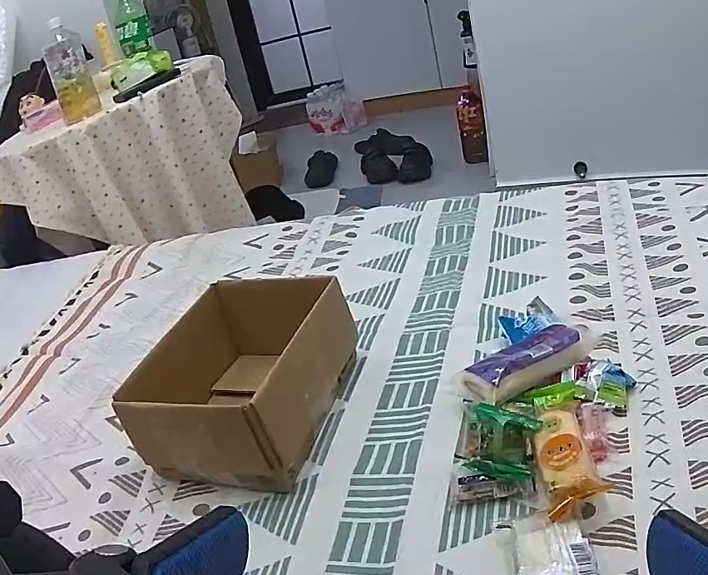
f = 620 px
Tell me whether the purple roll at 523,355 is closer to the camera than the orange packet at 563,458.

No.

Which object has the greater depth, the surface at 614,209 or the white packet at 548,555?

surface at 614,209

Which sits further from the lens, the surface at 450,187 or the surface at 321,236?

surface at 450,187

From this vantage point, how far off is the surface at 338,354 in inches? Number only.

23.0

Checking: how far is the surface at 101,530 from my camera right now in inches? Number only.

20.4

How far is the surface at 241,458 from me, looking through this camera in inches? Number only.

18.8

